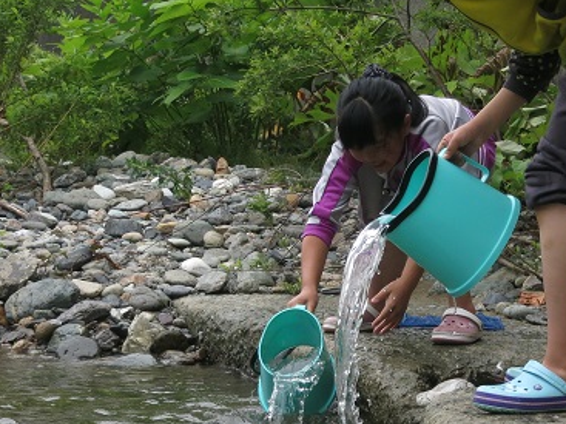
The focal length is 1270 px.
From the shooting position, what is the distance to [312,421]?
3653mm

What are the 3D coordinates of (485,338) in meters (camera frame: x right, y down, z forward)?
(0.61, 0.39, 3.84)

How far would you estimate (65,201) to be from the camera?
697cm

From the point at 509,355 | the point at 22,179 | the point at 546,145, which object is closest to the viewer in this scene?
the point at 546,145

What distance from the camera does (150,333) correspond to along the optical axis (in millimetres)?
4995

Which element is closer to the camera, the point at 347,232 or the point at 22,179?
the point at 347,232

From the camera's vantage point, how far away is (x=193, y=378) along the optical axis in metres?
4.48

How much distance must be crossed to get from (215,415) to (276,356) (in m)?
0.25

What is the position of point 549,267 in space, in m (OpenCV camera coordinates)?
(0.55, 0.11, 2.58)

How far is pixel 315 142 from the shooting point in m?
7.02

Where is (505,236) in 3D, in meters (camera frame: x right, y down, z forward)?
(0.50, 0.06, 2.86)

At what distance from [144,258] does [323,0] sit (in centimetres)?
160

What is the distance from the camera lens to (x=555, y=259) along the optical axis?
101 inches

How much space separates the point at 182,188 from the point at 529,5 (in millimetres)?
4275

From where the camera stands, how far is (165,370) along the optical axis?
468 centimetres

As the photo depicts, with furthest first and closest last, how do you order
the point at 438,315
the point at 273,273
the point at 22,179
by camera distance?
the point at 22,179
the point at 273,273
the point at 438,315

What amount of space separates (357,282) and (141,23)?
511cm

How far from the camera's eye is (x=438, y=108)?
3.80 meters

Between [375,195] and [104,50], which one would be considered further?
[104,50]

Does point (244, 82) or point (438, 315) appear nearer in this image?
point (438, 315)

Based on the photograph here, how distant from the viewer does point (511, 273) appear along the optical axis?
16.6 feet

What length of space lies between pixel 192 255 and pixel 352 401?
8.95ft

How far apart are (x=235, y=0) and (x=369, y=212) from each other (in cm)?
302
